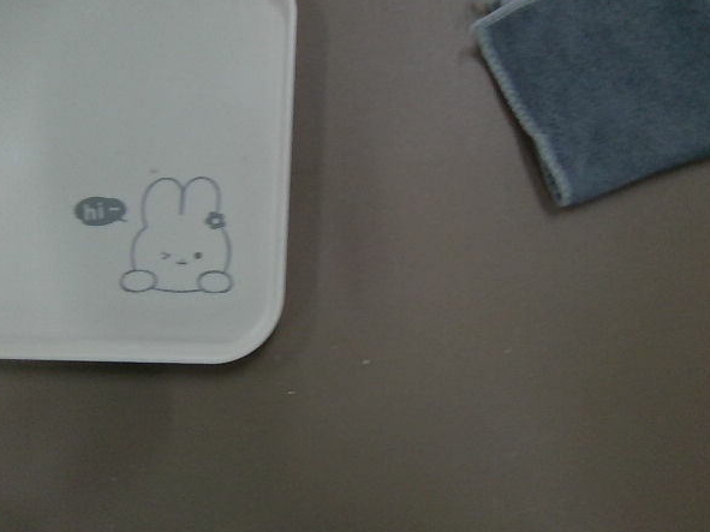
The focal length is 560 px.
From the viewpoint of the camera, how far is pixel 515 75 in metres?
0.303

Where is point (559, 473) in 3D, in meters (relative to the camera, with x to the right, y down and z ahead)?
(0.105, 0.107, 0.289)

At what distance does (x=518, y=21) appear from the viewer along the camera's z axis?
0.304 m

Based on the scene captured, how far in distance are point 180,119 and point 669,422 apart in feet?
1.011

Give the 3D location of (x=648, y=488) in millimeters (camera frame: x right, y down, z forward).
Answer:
(151, 114, 288)

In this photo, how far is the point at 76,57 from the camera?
31.3cm

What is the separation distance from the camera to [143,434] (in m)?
0.293

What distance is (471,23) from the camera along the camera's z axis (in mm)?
312

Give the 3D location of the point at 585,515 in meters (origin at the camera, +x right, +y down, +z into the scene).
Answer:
(0.118, 0.128, 0.287)

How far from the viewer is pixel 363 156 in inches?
12.03

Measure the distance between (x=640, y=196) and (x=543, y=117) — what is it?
0.224 feet

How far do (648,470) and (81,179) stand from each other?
34.0 centimetres

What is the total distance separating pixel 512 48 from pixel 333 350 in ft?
0.628

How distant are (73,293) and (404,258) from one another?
0.589 feet

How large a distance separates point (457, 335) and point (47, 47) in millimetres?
282

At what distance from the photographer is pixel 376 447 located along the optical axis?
291 millimetres

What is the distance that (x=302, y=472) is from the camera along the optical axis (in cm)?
29.0

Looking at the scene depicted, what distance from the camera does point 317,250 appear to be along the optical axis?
11.85 inches
